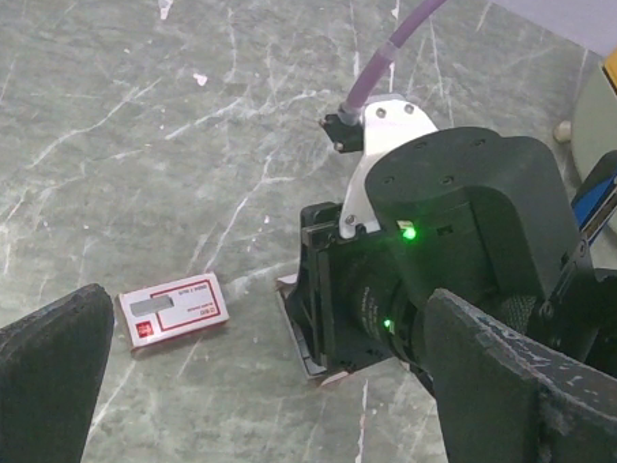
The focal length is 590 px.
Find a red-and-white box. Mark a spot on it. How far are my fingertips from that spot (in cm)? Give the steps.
Where the fingertips would meet: pixel (265, 300), depth ≈ 14.9 cm
Red-and-white box: pixel (177, 308), depth ≈ 39.9 cm
Ahead = object depth − fingertip depth = 39.9 − 14.9 = 25.0 cm
Right of the fingertips ≈ -7.0 cm
Down from the fingertips ≈ 3.5 cm
Total distance = √(ahead² + right² + down²) = √(25.0² + (-7.0)² + 3.5²) = 26.2 cm
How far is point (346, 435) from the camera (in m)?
0.426
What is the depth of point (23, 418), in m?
0.100
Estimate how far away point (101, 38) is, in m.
0.478
